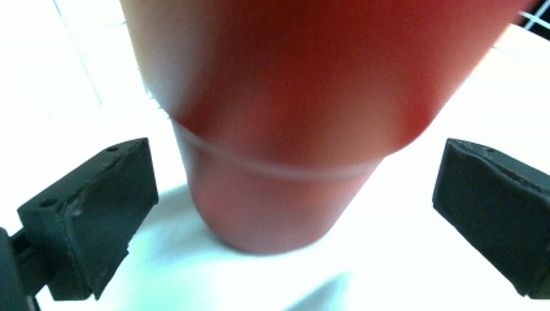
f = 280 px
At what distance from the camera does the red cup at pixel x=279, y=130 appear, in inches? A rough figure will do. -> It's about 2 inches away.
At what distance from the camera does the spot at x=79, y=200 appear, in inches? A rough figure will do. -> It's about 2 inches away.
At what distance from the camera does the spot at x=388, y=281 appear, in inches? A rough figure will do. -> It's about 5 inches away.
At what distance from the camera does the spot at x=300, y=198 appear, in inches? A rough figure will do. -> It's about 3 inches away.
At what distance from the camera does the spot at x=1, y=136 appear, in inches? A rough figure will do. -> It's about 6 inches away.
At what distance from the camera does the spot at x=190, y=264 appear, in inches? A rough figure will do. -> It's about 4 inches away.
